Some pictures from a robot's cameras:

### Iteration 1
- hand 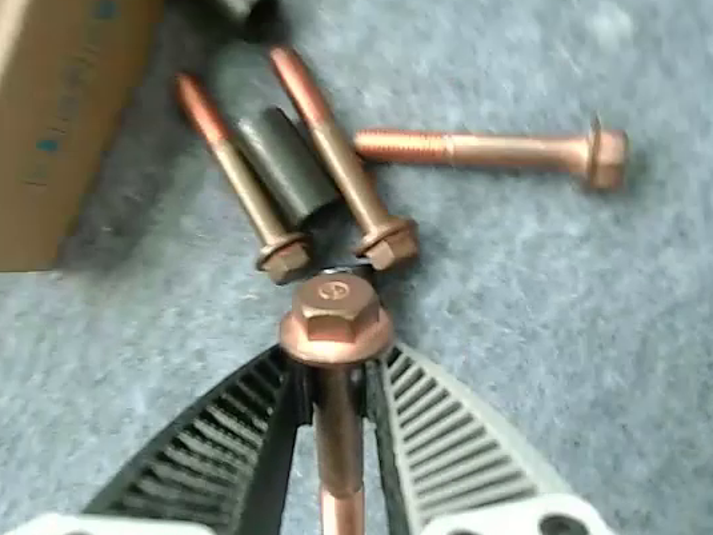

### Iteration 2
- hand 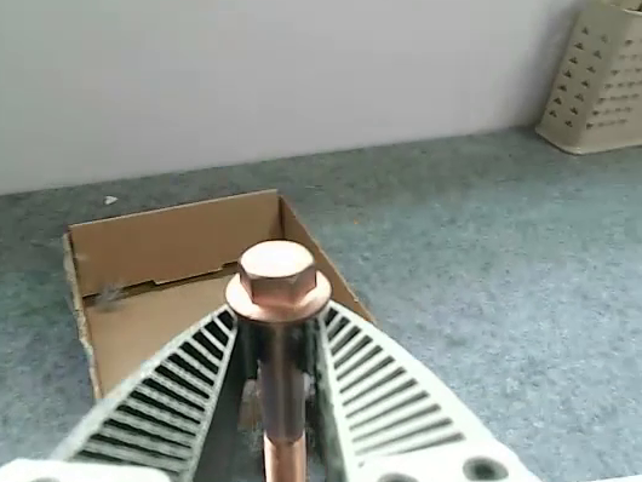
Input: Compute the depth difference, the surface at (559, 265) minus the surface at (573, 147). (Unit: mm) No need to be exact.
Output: -159 millimetres
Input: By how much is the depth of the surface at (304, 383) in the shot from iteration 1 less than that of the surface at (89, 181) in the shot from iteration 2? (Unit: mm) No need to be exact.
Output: 364 millimetres
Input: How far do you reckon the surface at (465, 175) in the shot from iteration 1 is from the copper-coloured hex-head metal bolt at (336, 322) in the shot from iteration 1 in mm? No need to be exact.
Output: 82 millimetres
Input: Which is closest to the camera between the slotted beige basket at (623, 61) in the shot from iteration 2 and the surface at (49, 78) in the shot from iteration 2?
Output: the surface at (49, 78) in the shot from iteration 2
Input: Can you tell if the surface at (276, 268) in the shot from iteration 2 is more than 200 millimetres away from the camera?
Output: no
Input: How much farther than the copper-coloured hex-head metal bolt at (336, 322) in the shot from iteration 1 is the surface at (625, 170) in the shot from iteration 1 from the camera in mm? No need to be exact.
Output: 52 millimetres
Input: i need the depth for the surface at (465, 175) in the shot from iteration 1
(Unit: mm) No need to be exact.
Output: 178 millimetres
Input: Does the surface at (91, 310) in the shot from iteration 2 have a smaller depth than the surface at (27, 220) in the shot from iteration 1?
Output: no
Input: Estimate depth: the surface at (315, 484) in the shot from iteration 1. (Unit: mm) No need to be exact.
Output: 194 millimetres
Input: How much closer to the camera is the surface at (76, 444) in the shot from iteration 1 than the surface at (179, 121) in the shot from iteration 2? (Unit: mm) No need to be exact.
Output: 267 millimetres
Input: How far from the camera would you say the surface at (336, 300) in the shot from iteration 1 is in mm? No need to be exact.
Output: 118 millimetres
